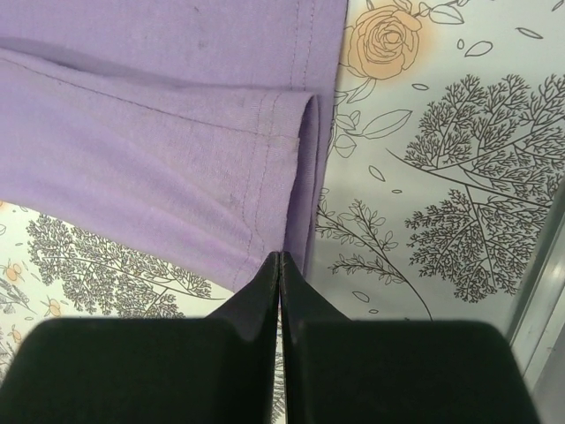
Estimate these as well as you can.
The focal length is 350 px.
[request] Say the depth of the spot at (444,379). Give it in inches.
[reply] 1.2 inches
[request] Say the depth of the spot at (354,147). Give it in inches.
[reply] 5.8 inches
[request] Say the depth of the spot at (487,96). Give it in inches.
[reply] 4.9 inches
